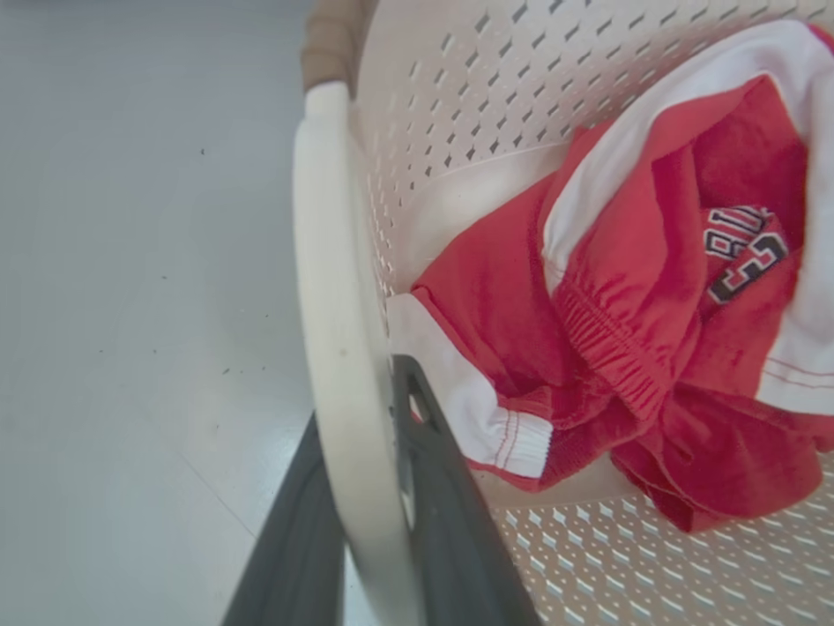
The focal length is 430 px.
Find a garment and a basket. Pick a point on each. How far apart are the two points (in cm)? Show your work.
Garment: pixel (651, 316), depth ≈ 15.1 cm
Basket: pixel (481, 76), depth ≈ 14.9 cm
Offset in the image plane ≈ 10.3 cm
Depth offset = 15.1 − 14.9 = 0.2 cm
Distance = √(offset in the image plane² + depth offset²) = √(10.3² + 0.2²) = 10.3 cm
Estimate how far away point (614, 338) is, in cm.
15.2
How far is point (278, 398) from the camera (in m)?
0.230
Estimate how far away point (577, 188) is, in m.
0.170
